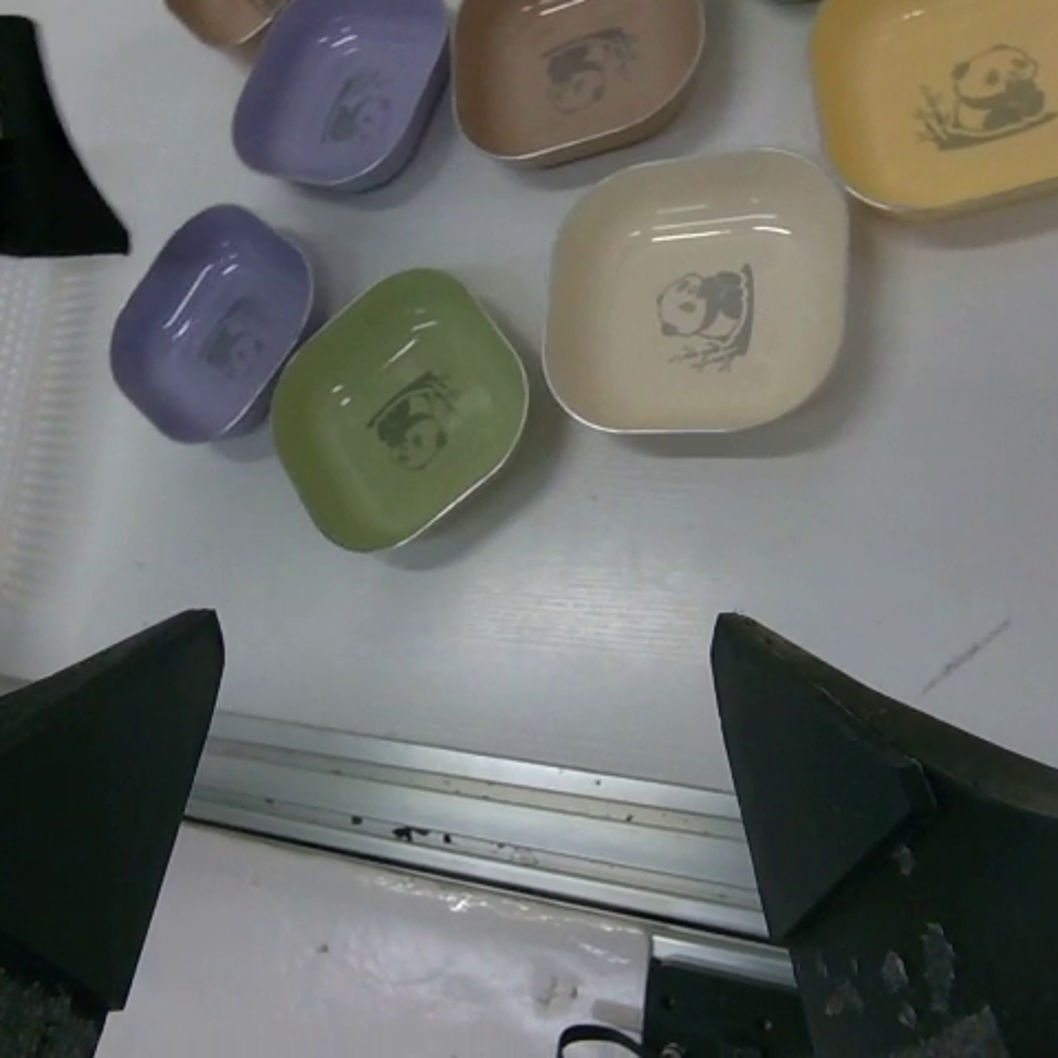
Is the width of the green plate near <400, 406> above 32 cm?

no

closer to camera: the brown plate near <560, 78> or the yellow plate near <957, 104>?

the yellow plate

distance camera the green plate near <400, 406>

50.4 cm

